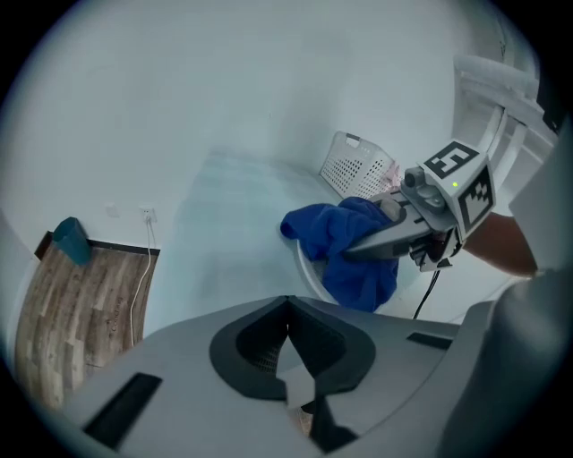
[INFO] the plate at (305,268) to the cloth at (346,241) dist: 0.058 metres
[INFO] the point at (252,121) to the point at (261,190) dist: 0.331 metres
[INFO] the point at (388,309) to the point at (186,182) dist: 0.755 metres
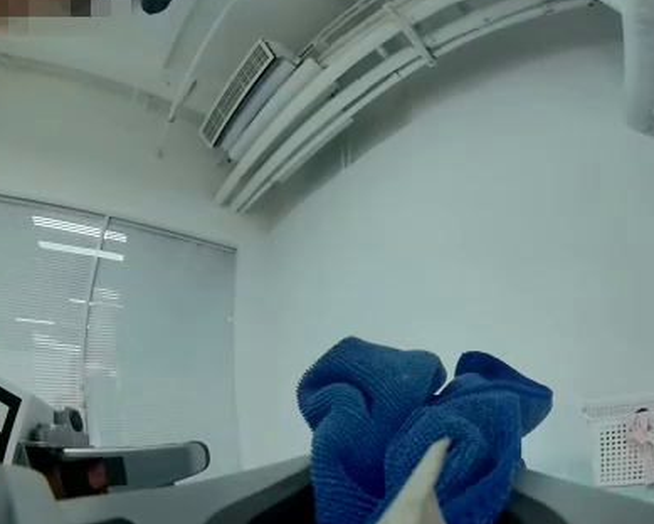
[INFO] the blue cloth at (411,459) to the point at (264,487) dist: 0.048 metres
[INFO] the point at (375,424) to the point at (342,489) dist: 0.026 metres
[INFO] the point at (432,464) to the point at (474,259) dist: 1.099 metres
